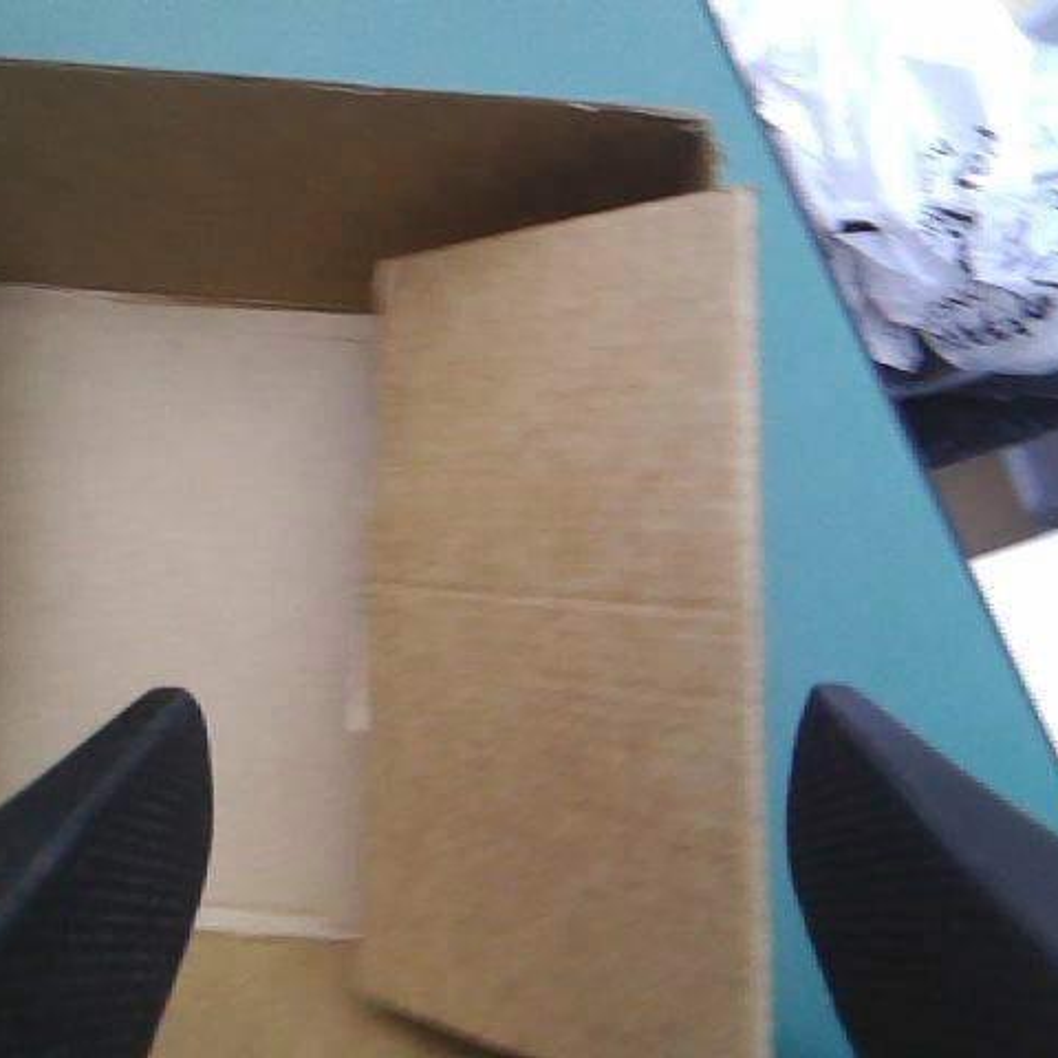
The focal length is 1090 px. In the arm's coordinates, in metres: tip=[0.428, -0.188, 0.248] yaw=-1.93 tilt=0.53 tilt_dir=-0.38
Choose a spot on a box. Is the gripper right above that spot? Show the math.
Box: at (126, 358)
Going straight down, the gripper lands at: (470, 702)
Error right in the image ≈ -0.101 m
Error up in the image ≈ 0.095 m
Image right, in the arm's axes = (cos(yaw), sin(yaw)) = (cos(-1.93), sin(-1.93)) = (-0.352, -0.936)
Image up, in the arm's axes = (-sin(yaw), cos(yaw)) = (0.936, -0.352)
Move = error right × image right + error up × image up = -0.101 × (-0.352, -0.936) + 0.095 × (0.936, -0.352) = (0.124, 0.061) m
New position = tip + move = (0.428, -0.188) + (0.124, 0.061) = (0.552, -0.127) m
Length of the move = √(0.124² + 0.061²) = 0.138 m
Lined up (within 0.02 m)? 0.138 ≥ 0.02, so no
